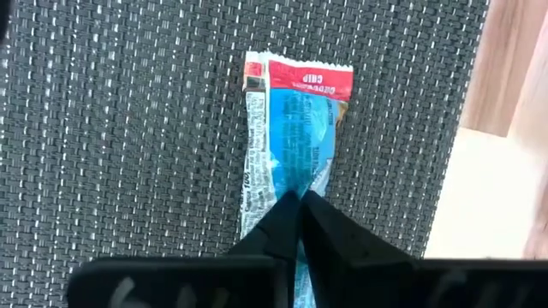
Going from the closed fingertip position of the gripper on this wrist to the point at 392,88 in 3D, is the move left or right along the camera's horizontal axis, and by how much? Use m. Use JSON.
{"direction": "right", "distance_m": 0.040}

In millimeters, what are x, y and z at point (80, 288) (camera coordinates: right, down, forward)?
(-25, 17, 35)

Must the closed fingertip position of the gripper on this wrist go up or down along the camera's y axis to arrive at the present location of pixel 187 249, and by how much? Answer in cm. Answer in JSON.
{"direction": "down", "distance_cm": 2.0}

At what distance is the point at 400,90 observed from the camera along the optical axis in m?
0.12

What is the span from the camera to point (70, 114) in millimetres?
103

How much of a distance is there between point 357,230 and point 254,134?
0.176ft

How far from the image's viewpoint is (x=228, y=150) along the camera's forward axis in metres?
0.11

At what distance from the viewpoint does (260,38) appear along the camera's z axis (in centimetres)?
10.7

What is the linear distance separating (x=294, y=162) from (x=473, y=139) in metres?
0.09

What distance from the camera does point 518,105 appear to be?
0.418ft

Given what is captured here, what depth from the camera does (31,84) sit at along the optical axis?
100mm

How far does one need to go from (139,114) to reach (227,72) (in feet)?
0.12

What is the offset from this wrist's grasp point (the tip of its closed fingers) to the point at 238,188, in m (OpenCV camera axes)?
(-0.026, -0.006, 0.006)

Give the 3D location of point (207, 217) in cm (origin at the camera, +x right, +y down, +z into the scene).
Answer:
(-2.9, 2.5, 11.6)

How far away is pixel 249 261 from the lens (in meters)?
0.04

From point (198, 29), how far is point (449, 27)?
0.10 m

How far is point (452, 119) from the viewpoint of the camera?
0.12 meters

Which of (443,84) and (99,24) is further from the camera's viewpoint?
(443,84)

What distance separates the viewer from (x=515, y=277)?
0.115 ft

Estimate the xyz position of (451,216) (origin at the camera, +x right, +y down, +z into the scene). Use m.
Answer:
(0.084, 0.029, 0.132)

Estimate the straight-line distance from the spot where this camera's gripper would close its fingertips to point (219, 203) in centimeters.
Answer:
3.4

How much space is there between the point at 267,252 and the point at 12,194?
4.24 inches

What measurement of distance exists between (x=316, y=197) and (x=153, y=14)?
0.292 ft
